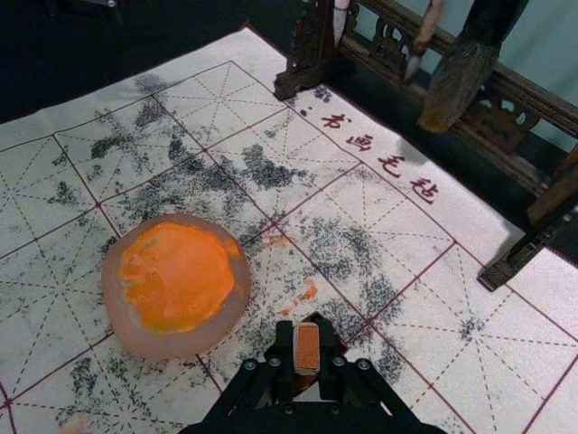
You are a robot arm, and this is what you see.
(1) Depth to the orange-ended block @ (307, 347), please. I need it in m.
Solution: Depth: 0.125 m.
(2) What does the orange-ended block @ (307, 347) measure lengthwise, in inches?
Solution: About 0.7 in, I think.
